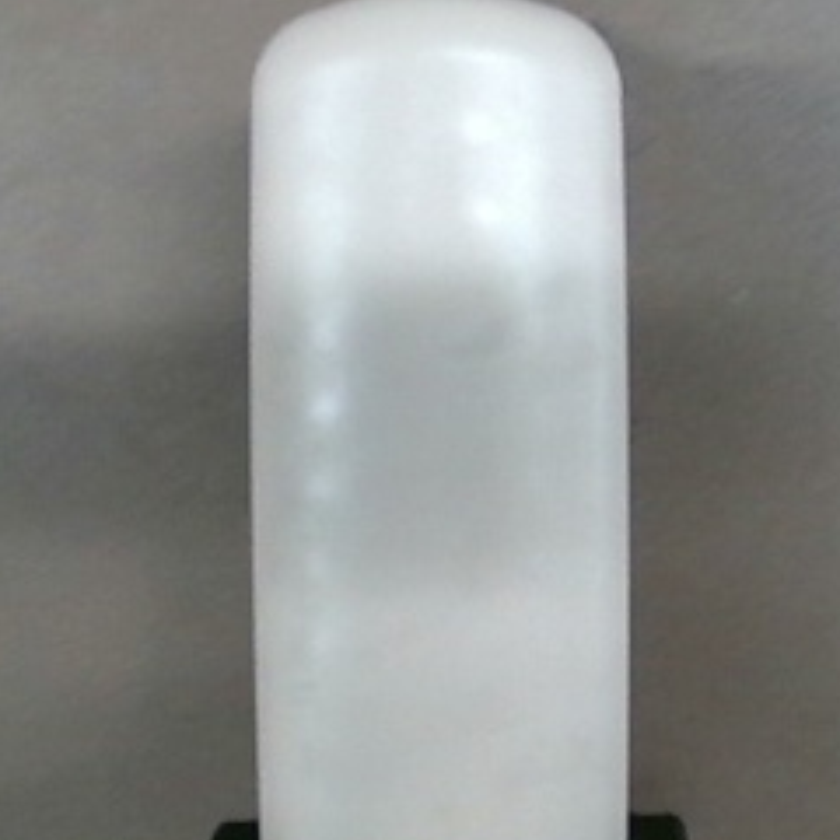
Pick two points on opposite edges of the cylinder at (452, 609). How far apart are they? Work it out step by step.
Actual size ≈ 3.8 cm
Edges: (257, 609), (624, 609)
Apparent size = 624 - 257 = 367 px
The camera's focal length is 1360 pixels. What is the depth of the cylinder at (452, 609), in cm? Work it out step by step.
Depth = focal length · actual size / apparent size = 1360 · 3.8 / 367 = 14.1 cm
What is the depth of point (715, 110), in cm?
18.0
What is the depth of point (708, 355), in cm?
18.4
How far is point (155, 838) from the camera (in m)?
0.202
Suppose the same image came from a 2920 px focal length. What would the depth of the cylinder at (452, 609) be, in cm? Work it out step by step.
Depth = focal length · actual size / apparent size = 2920 · 3.8 / 367 = 30.2 cm
